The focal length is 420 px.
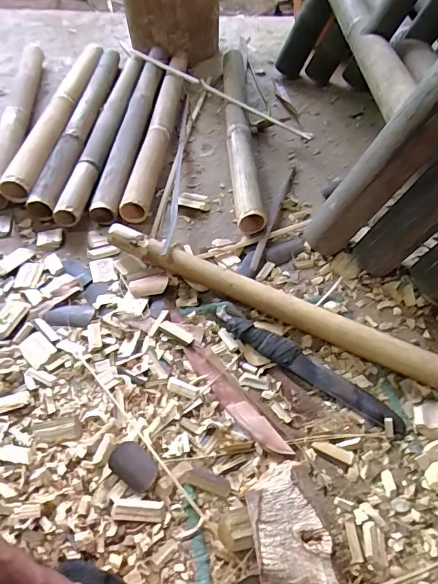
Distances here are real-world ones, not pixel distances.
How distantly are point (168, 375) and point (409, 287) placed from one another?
0.388 m

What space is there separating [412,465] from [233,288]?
0.318 m

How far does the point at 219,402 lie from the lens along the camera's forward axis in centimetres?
56.6

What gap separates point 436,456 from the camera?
0.511 m

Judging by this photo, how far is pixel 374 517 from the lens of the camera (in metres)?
0.479

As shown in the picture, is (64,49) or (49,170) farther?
(64,49)

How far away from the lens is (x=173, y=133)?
0.908m

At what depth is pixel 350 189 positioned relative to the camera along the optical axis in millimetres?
613

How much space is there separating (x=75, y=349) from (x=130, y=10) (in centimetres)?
85.6

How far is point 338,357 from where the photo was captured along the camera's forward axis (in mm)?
594

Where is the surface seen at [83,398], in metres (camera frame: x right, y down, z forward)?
(-0.181, 0.141, 0.577)

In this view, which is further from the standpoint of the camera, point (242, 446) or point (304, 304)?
point (304, 304)

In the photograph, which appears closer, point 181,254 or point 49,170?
point 181,254

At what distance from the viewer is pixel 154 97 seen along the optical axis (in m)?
0.965

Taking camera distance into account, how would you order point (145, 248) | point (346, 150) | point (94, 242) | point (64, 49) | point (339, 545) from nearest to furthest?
point (339, 545)
point (145, 248)
point (94, 242)
point (346, 150)
point (64, 49)

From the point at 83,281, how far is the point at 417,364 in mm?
506

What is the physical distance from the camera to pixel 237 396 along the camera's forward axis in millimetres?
571

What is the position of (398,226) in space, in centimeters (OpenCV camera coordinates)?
(25.6, -9.4, 59.4)

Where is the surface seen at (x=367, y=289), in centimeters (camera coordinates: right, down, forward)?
(23.2, -0.4, 66.1)

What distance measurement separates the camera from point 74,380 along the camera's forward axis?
59.2cm

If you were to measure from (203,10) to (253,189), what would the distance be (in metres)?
0.607

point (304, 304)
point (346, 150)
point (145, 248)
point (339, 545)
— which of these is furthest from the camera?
point (346, 150)

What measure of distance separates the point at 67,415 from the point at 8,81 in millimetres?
948
